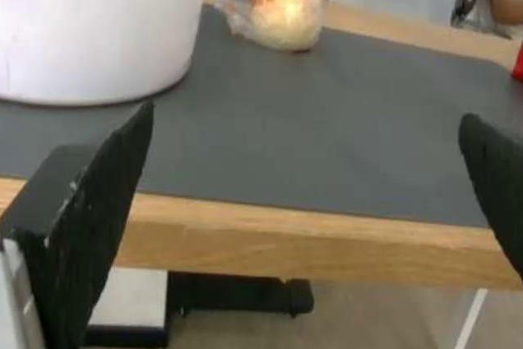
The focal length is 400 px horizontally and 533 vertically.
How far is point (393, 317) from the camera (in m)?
1.342
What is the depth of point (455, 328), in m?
1.130
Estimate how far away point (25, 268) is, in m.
0.075
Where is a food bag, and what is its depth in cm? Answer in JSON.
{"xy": [273, 6], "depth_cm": 42.0}
